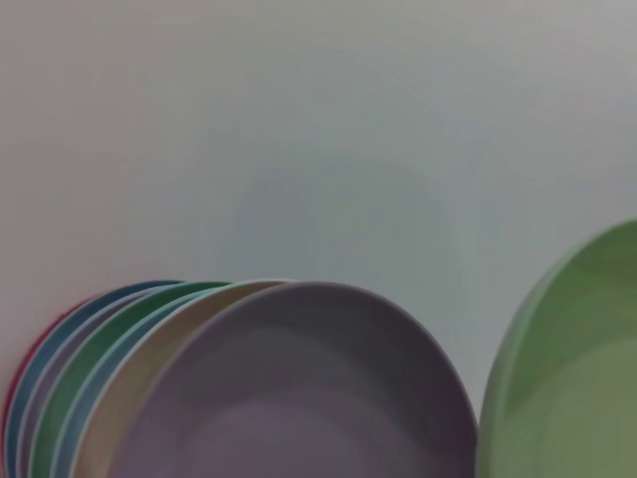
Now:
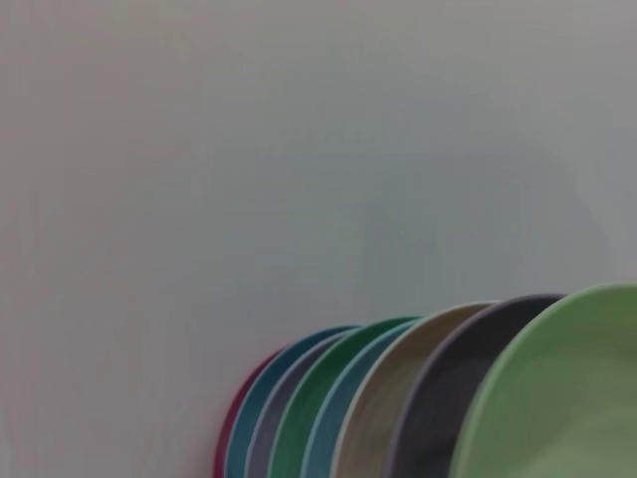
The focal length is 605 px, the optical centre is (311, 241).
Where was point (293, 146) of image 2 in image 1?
[194, 101]
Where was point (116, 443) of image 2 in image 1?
out of view
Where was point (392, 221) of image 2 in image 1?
[269, 204]
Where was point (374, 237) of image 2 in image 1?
[247, 213]
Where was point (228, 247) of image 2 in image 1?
[96, 176]
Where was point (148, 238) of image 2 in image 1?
[14, 141]
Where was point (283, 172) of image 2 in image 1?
[176, 122]
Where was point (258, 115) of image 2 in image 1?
[168, 58]
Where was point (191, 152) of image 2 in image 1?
[87, 71]
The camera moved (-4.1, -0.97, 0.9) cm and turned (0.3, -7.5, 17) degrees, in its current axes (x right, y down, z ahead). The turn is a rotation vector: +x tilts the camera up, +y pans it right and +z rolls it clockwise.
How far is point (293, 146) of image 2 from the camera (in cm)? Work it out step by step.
Same point in image 1: (194, 101)
Lens distortion: small
With the camera's turn undone = (194, 101) rotated by (-0.3, 7.5, -17) degrees = (239, 135)
Disparity in x = 239 - 293 = -54 px
Pixels from centre = 239 - 311 = -72 px
Depth = (focal length · move right - pixels from centre · move ahead) / disparity = (605 · (-4.1) - (-72) · 0.9) / (-54) = (-2480.5 - (-64.8)) / (-54) = -2415.7 / (-54) = 44.7 cm
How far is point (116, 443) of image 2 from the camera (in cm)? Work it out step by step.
Same point in image 1: out of view, so can't triangulate
Depth ≈ 39.1 cm
